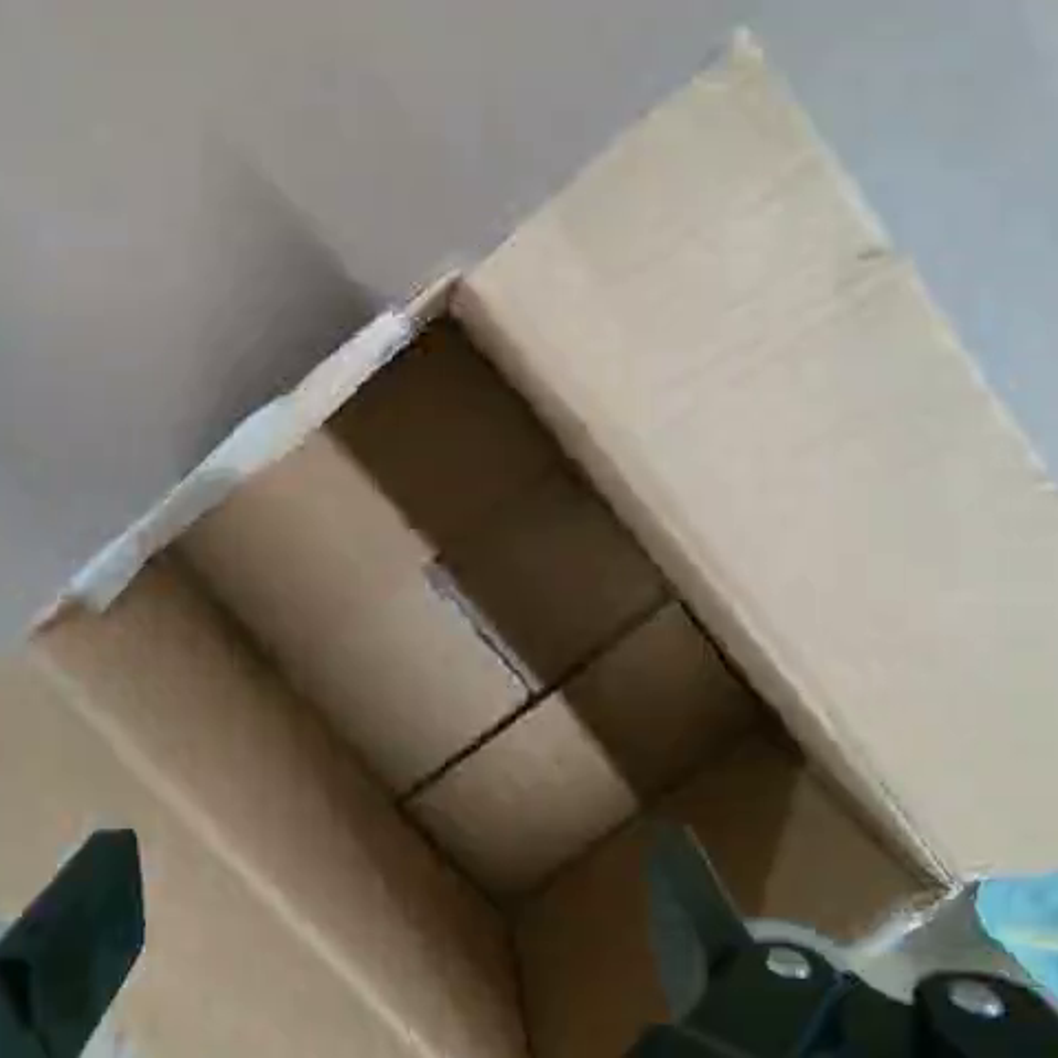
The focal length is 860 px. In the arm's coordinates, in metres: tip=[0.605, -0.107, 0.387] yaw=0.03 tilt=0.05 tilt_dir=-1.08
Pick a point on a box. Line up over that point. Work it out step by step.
Box: at (657, 523)
Spot straight below the gripper: (422, 523)
Gap right in the image ≈ 0.098 m
Gap up in the image ≈ 0.026 m
Image right, in the arm's axes = (cos(yaw), sin(yaw)) = (cos(0.03), sin(0.03)) = (1.000, 0.030)
Image up, in the arm's axes = (-sin(yaw), cos(yaw)) = (-0.030, 1.000)
Move = gap right · image right + gap up · image up = 0.098 · (1.000, 0.030) + 0.026 · (-0.030, 1.000) = (0.097, 0.029) m
New position = tip + move = (0.605, -0.107) + (0.097, 0.029) = (0.702, -0.078) m
Distance to move = √(0.097² + 0.029²) = 0.101 m
Lined up to begin with (within 0.02 m)? 0.101 ≥ 0.02, so no
